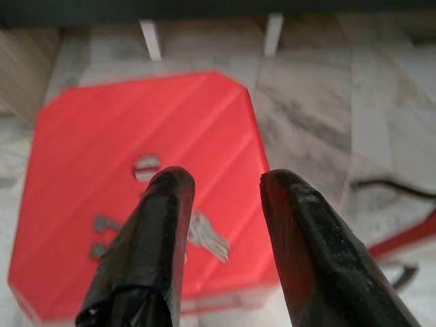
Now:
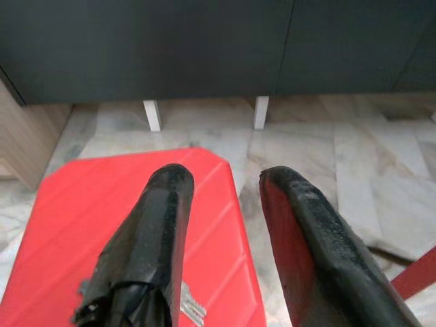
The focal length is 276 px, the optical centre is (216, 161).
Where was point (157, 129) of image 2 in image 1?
[158, 58]
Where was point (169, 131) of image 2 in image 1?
[171, 60]
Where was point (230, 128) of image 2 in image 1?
[238, 56]
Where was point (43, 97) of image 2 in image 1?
[26, 18]
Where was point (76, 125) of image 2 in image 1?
[68, 54]
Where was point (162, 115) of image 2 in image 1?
[162, 41]
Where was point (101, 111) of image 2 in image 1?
[94, 37]
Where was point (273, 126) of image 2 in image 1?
[285, 53]
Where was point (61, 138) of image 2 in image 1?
[54, 69]
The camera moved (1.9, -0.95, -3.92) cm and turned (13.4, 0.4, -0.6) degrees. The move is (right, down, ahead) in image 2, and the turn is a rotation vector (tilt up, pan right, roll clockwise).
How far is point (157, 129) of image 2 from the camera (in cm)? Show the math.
Match in image 1: (158, 58)
Lens distortion: small
Corrected for the turn = (158, 58) rotated by (-13.4, -0.4, 0.6) degrees = (160, 126)
Disparity in x = 160 − 157 = 3 px, too small to triangulate
Estimated depth ≈ 105.5 cm
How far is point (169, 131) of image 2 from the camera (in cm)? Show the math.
Match in image 1: (171, 60)
Lens distortion: small
Corrected for the turn = (171, 60) rotated by (-13.4, -0.4, 0.6) degrees = (172, 128)
Disparity in x = 172 − 169 = 3 px, too small to triangulate
Estimated depth ≈ 106.8 cm
